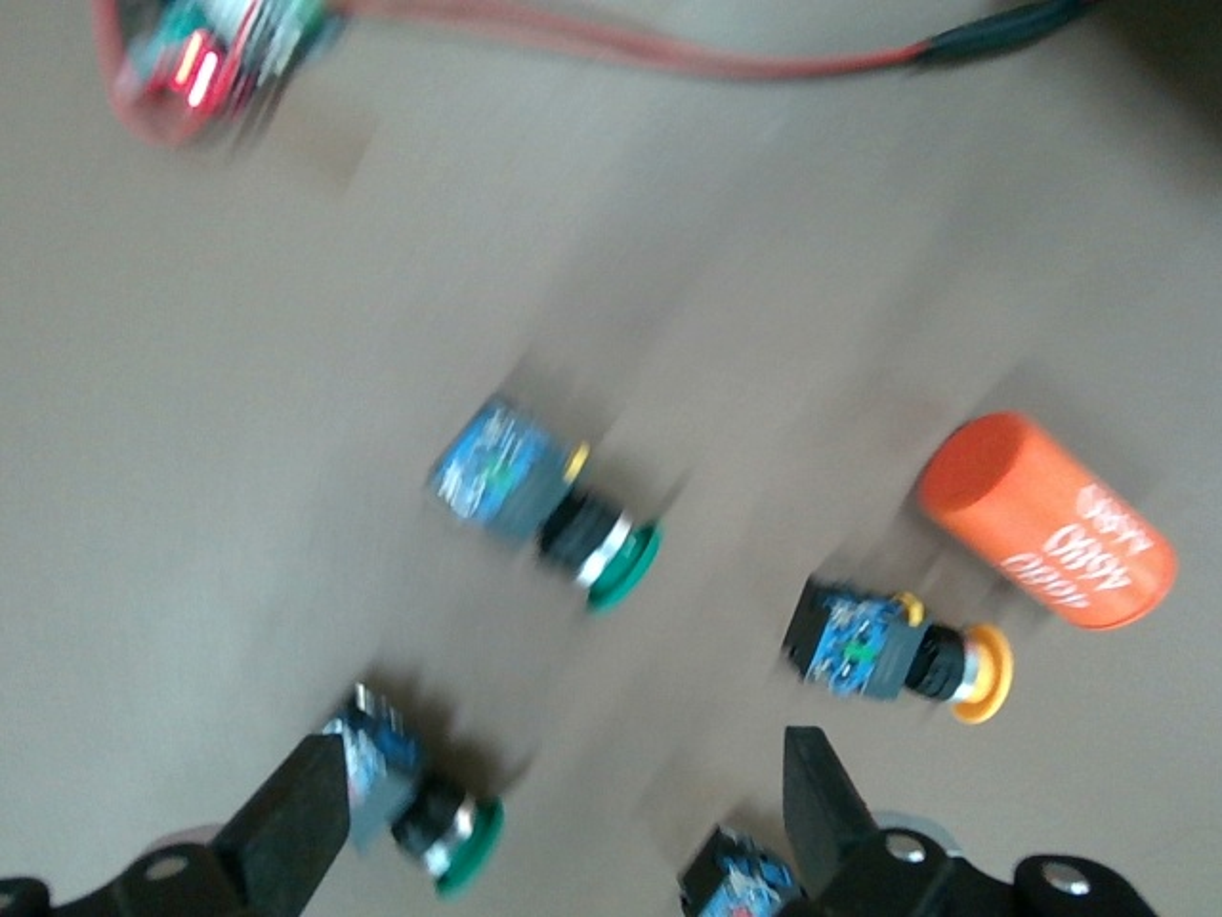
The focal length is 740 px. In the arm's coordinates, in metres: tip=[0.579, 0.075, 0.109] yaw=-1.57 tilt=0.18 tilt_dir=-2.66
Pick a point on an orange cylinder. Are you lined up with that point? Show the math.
Orange cylinder: pixel (1003, 488)
Spot straight below the gripper: (564, 583)
Gap right in the picture ≈ 0.147 m
Gap up in the picture ≈ 0.031 m
Picture right, in the arm's axes = (cos(yaw), sin(yaw)) = (cos(-1.57), sin(-1.57)) = (0.001, -1.000)
Picture up, in the arm's axes = (-sin(yaw), cos(yaw)) = (1.000, 0.001)
Move = gap right × picture right + gap up × picture up = 0.147 × (0.001, -1.000) + 0.031 × (1.000, 0.001) = (0.031, -0.147) m
New position = tip + move = (0.579, 0.075) + (0.031, -0.147) = (0.610, -0.072) m
Distance to move = √(0.031² + (-0.147)²) = 0.150 m
Lined up (within 0.02 m)? 0.150 ≥ 0.02, so no
